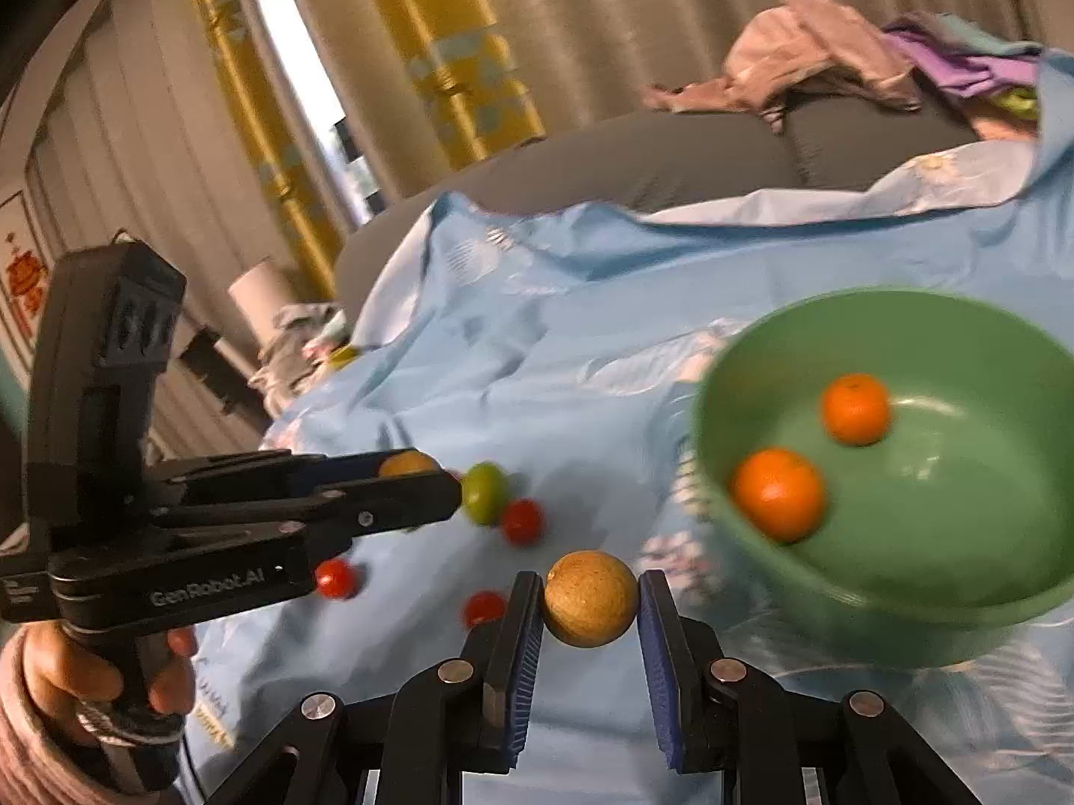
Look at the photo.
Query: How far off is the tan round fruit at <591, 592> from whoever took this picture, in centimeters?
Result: That's 10.7 centimeters.
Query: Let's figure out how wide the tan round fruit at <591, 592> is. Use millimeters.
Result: My estimate is 23 millimeters.
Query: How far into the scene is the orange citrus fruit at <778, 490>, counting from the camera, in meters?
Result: The orange citrus fruit at <778, 490> sits about 0.197 meters away.
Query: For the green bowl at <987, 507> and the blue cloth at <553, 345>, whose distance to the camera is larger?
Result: The blue cloth is deeper.
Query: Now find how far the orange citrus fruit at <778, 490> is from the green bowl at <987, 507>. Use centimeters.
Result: roughly 12.3 centimeters
